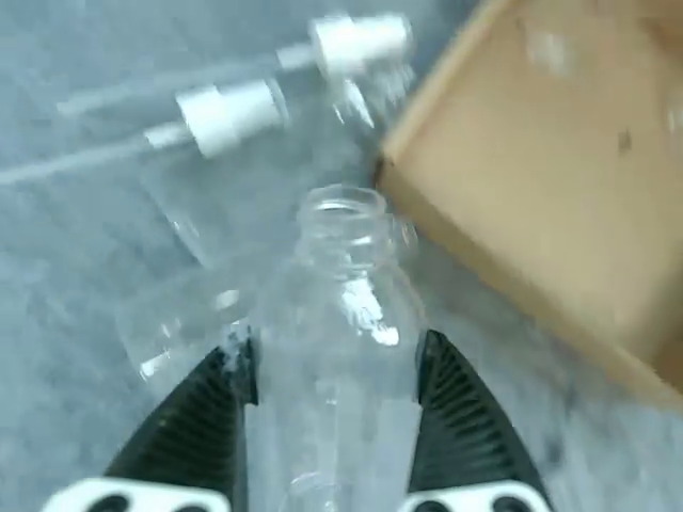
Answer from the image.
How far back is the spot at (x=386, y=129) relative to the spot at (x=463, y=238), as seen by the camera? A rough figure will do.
Approximately 3 cm.
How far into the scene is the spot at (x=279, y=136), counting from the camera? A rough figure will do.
Approximately 21 cm.
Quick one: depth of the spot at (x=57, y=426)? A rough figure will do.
Approximately 19 cm.
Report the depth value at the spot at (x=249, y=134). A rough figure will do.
Approximately 21 cm.
